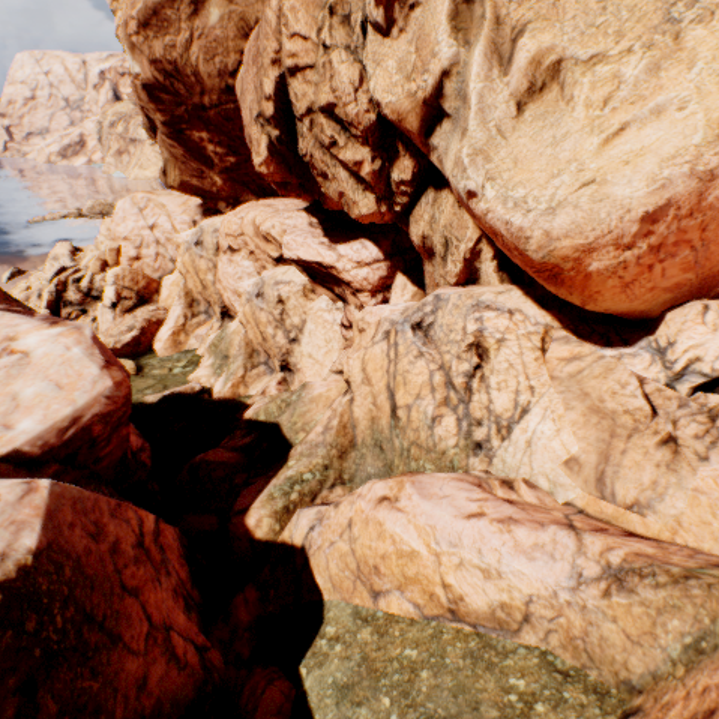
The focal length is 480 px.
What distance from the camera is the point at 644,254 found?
11.1 m

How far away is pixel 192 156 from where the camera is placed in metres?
32.2

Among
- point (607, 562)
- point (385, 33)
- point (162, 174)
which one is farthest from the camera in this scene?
point (162, 174)

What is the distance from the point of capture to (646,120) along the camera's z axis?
1095cm

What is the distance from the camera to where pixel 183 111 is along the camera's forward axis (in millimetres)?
28993

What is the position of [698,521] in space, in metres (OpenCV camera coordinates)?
(7.26, 3.45, 10.13)

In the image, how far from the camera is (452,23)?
1268cm

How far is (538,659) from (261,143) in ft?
62.2

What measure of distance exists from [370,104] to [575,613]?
15.2 metres

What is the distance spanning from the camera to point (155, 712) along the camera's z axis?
9.09 metres

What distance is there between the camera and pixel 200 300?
38.7 metres

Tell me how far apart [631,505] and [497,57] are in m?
11.5

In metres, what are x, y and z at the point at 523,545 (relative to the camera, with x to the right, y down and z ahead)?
(3.62, 4.09, 10.59)

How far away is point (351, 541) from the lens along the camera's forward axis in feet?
41.5

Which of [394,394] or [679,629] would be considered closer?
[679,629]

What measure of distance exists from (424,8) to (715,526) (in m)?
14.9

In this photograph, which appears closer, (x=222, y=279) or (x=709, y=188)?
(x=709, y=188)

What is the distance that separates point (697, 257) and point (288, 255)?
1783cm

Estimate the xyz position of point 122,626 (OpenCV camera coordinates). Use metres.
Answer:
(-4.28, 4.83, 8.94)

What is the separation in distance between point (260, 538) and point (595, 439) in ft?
33.8

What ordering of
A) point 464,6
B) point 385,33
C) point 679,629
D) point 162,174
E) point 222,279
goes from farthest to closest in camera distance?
point 162,174 > point 222,279 > point 385,33 > point 464,6 > point 679,629

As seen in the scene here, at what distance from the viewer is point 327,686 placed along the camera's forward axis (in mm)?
10591

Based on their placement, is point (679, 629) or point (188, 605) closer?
point (679, 629)
